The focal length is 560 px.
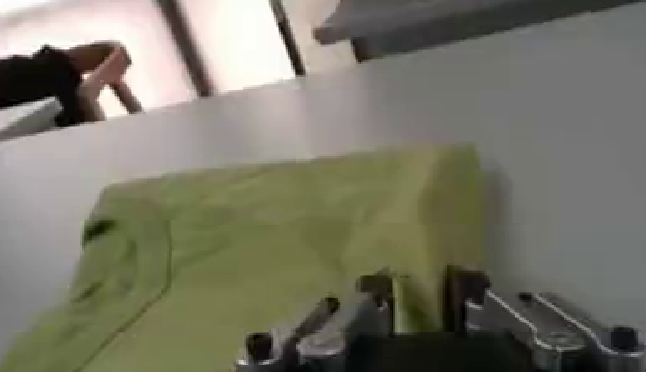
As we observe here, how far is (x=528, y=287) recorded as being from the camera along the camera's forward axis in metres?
0.24

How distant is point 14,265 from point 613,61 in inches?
19.53

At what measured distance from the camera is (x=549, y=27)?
1.803 feet

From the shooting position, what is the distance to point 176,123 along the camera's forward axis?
0.67 metres

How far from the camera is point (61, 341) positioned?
1.038ft

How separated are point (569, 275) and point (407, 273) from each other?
74mm

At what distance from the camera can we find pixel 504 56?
516 millimetres

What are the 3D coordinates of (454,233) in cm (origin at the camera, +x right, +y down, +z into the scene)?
(6.5, 2.3, 26.7)

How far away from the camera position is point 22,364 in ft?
1.01

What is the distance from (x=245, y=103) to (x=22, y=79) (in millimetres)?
1528

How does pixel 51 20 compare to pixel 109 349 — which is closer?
pixel 109 349

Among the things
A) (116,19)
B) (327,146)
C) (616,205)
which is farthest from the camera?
(116,19)

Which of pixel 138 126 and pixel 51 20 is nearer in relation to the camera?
pixel 138 126

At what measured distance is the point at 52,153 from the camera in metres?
0.72

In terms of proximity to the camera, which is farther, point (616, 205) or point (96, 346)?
point (96, 346)

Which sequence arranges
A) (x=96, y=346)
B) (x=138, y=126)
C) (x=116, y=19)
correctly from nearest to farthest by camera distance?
(x=96, y=346) < (x=138, y=126) < (x=116, y=19)

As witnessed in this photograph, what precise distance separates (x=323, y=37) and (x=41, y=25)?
55.96 inches

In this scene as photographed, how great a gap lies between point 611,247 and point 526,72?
255 millimetres

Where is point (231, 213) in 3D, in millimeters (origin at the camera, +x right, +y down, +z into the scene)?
(-52, 16, 338)

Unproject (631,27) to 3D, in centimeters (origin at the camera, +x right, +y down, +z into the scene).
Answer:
(28.7, -14.7, 47.4)

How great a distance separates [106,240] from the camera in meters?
0.37

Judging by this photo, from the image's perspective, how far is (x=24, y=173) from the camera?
0.68 metres

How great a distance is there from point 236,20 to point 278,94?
4.403ft
